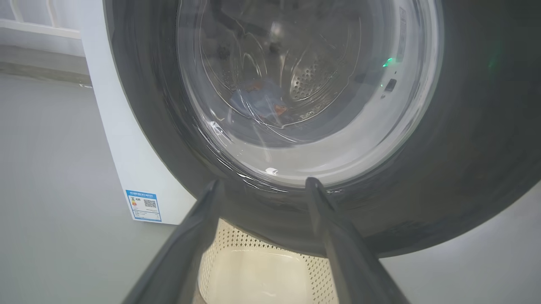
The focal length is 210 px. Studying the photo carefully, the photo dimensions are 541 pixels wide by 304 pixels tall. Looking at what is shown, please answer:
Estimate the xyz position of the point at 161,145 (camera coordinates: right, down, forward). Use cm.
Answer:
(-18.9, -3.2, 34.5)

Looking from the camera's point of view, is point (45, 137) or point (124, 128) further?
point (45, 137)

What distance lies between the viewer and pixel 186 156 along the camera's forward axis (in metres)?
0.346

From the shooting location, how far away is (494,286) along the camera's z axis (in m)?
0.626

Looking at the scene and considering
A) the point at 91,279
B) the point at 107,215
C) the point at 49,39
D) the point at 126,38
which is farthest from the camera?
the point at 49,39

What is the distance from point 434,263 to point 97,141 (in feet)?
4.099

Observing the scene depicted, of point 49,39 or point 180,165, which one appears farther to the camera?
point 49,39

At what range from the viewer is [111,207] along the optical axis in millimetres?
559

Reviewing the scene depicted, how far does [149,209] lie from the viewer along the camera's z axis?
1.631 ft

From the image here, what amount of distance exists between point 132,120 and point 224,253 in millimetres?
374

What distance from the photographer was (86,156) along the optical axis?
680 millimetres

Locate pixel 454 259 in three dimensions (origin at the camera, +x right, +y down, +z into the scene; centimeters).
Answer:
(62.2, 32.6, 68.9)

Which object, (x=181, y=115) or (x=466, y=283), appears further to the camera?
(x=466, y=283)

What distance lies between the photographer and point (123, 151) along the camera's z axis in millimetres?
391

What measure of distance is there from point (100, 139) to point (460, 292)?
51.44 inches

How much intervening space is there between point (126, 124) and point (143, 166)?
0.317ft

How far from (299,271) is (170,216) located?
360mm

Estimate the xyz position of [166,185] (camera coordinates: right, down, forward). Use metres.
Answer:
(-0.235, 0.048, 0.451)

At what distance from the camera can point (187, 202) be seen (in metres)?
0.485

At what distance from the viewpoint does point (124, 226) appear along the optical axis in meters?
0.528

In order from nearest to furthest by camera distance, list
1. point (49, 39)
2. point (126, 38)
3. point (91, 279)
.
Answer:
point (126, 38)
point (91, 279)
point (49, 39)

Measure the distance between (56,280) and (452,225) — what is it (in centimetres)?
68.7

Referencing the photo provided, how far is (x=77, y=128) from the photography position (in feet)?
2.530
